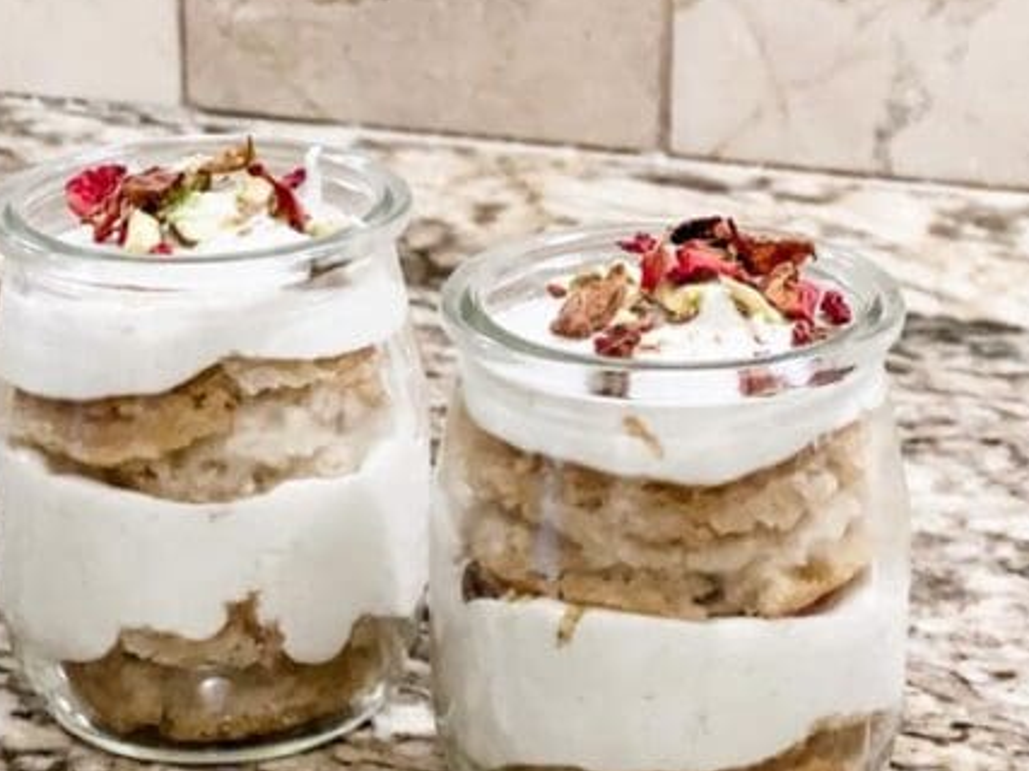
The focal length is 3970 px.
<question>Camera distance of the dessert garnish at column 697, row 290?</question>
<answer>It's about 22.2 inches away.</answer>
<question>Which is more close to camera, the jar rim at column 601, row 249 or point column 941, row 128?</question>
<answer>The jar rim at column 601, row 249, by the look of it.</answer>
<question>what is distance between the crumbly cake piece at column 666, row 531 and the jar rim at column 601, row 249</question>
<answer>2.7 inches or so.</answer>
